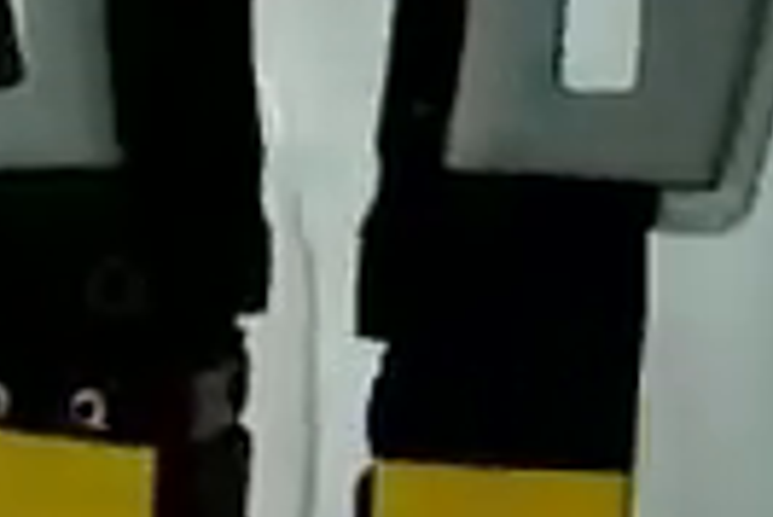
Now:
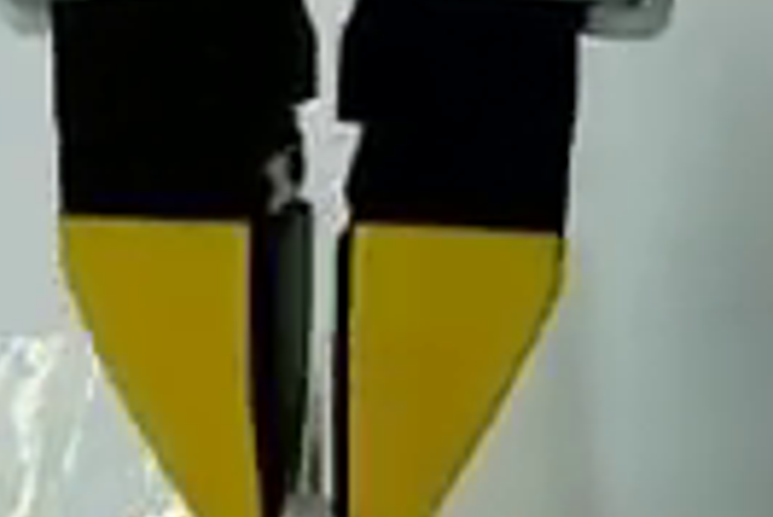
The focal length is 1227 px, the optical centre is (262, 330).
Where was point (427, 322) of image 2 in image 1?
moved
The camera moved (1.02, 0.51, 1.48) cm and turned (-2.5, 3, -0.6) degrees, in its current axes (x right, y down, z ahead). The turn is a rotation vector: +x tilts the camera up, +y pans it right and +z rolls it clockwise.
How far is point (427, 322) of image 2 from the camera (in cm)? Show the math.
Match in image 1: it moved, so can't triangulate
Estimated depth ≈ 13.1 cm
